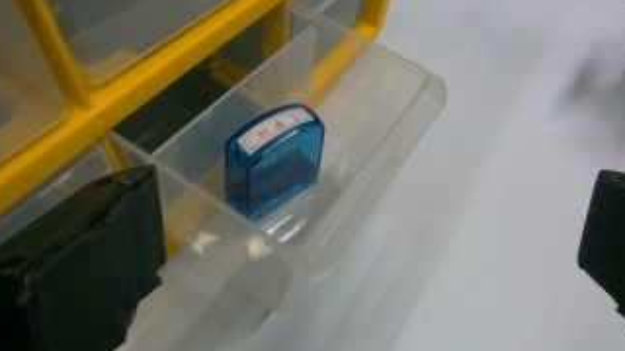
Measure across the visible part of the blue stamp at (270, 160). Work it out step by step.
True size ≈ 5.8 cm
Edge pixels: (225, 191), (324, 124)
Apparent size = sqrt((324 - 225)^2 + (191 - 124)^2) = 120 px
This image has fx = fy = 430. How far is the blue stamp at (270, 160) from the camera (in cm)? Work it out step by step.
Depth = focal length * true size / apparent size = 430 * 5.8 / 120 = 20.8 cm
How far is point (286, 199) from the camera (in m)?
0.245
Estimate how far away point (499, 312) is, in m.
0.248
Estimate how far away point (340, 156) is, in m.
0.299
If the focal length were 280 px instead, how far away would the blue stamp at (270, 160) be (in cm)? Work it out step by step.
Depth = focal length * true size / apparent size = 280 * 5.8 / 120 = 13.5 cm
